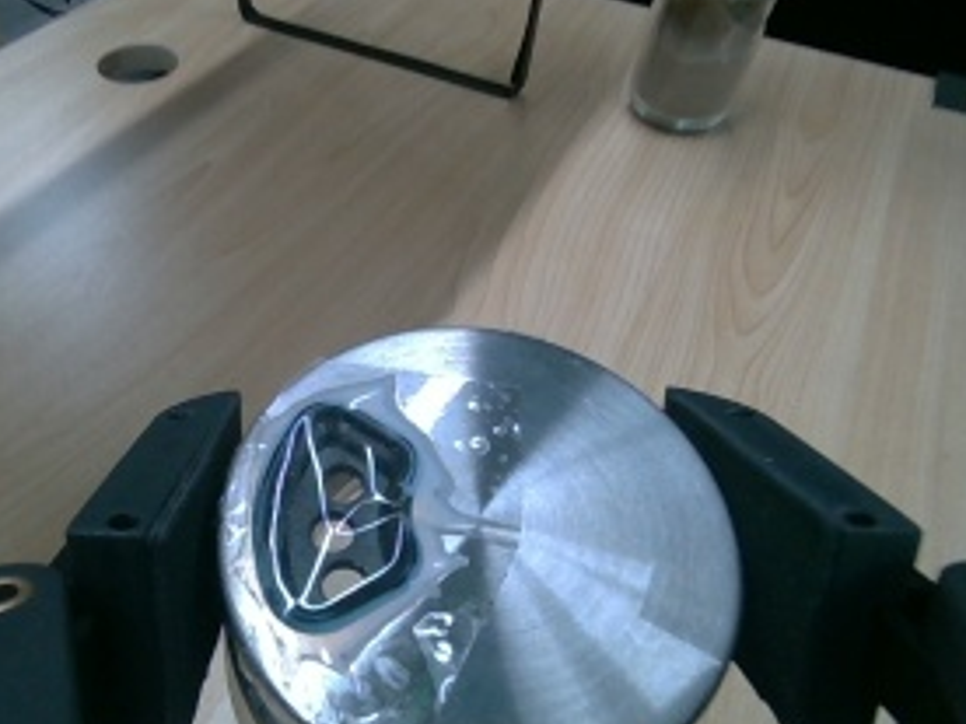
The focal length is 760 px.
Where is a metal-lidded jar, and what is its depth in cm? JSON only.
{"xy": [488, 557], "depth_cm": 7.9}
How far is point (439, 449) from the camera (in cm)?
8.7
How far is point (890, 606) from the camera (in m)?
0.072
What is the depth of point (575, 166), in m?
0.563
